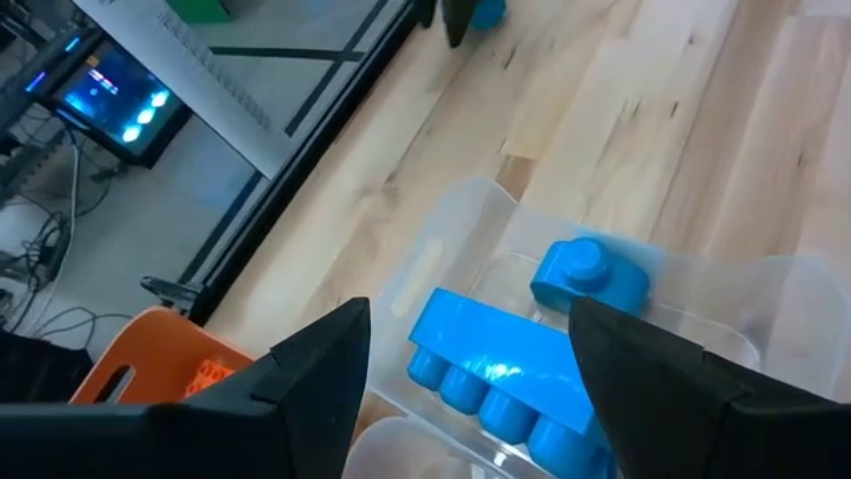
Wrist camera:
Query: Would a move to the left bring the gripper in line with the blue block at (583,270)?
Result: no
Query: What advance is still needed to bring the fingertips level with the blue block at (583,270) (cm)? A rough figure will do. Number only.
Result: 12
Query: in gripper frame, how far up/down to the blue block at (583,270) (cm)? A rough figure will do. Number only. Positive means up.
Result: -4
